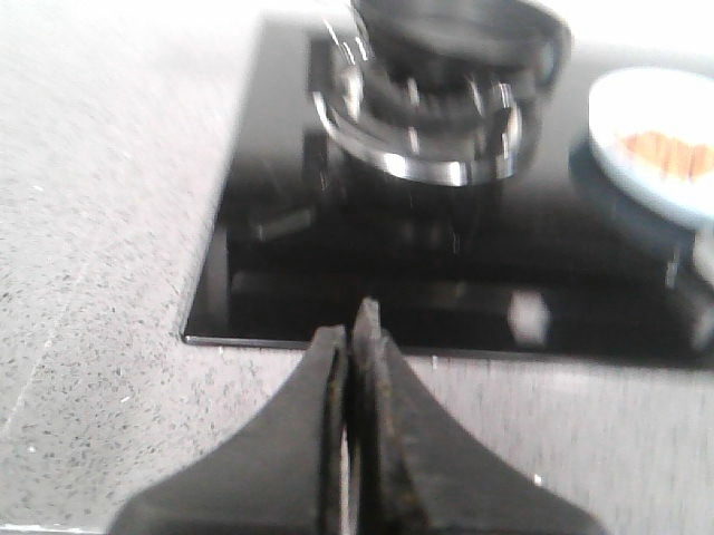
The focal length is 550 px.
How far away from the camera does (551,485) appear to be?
0.238 meters

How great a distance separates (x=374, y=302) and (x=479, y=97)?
0.170m

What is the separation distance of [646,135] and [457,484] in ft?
1.560

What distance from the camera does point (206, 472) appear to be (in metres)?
0.060

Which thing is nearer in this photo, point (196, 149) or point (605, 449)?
point (605, 449)

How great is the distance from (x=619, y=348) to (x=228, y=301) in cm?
21.1

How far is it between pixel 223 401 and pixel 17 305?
0.390ft

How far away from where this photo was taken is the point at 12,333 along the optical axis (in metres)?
0.262

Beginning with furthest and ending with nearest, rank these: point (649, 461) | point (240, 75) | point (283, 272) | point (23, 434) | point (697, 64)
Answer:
point (697, 64)
point (240, 75)
point (283, 272)
point (649, 461)
point (23, 434)

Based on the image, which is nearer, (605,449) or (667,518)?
(667,518)

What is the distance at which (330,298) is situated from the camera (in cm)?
29.8

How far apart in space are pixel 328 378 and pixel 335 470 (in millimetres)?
22

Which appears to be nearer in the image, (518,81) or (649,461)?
(649,461)

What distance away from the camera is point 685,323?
31.5 cm

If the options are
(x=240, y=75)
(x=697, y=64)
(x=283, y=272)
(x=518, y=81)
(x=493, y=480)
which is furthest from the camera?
(x=697, y=64)

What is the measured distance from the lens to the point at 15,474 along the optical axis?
0.701 ft

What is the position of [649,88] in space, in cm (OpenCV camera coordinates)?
(27.5, -14.5, 51.9)

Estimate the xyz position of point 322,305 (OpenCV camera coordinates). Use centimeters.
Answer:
(-1.9, 3.4, 29.3)

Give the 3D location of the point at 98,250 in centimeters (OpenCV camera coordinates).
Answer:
(-14.6, 0.4, 30.9)

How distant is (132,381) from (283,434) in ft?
0.669

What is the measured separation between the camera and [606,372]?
0.287 meters

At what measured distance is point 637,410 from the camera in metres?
0.273

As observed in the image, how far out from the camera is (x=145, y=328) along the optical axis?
0.273 meters
